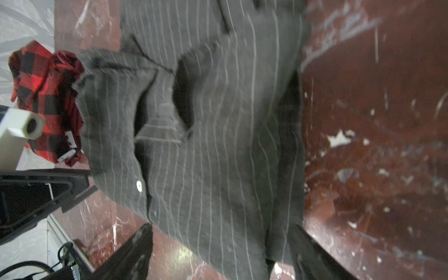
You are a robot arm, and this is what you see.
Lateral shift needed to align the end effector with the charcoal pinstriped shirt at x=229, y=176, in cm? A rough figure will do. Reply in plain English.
Approximately 1 cm to the right.
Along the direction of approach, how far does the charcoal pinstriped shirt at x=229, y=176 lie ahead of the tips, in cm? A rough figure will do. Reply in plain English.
The charcoal pinstriped shirt at x=229, y=176 is 3 cm ahead.
